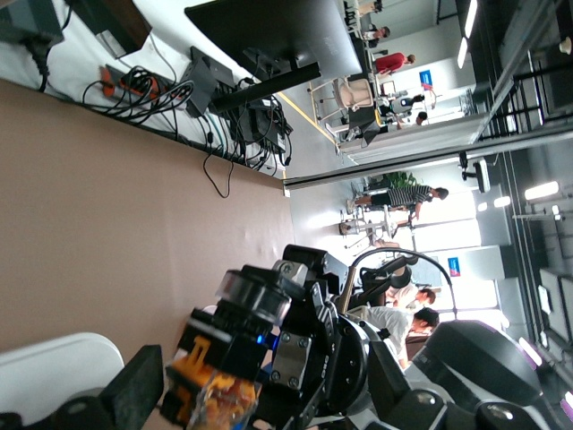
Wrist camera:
Out of the snack bag seen at (215,381) and the spot at (24,131), the one further from the camera is the spot at (24,131).
The spot at (215,52) sits 1.091 m from the camera.
Taking depth into account, the snack bag seen at (215,381) and the spot at (24,131) are 0.546 m apart.
